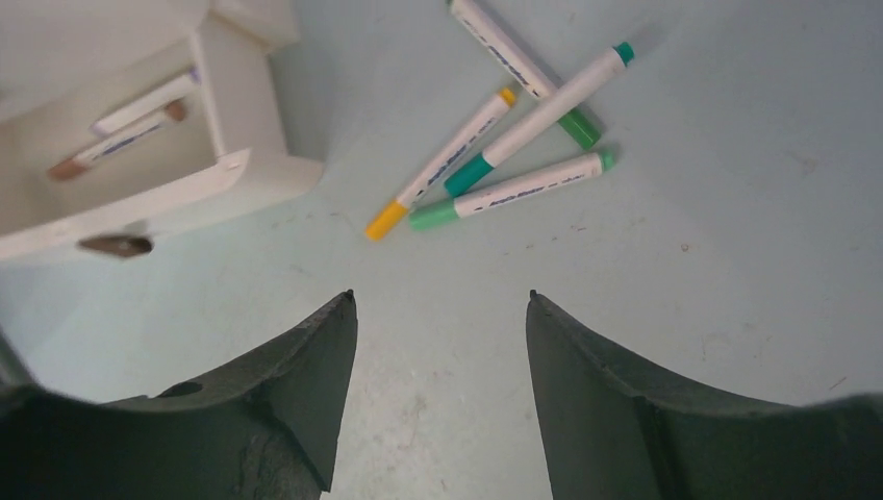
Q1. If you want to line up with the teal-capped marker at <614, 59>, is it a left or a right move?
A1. Right.

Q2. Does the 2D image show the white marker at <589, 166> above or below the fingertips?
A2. Above.

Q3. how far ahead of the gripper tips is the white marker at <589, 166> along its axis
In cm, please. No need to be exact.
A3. About 11 centimeters.

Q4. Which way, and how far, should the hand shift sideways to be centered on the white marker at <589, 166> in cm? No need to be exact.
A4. Right by 8 centimeters.

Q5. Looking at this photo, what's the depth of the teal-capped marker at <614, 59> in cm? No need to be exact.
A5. About 22 centimeters.

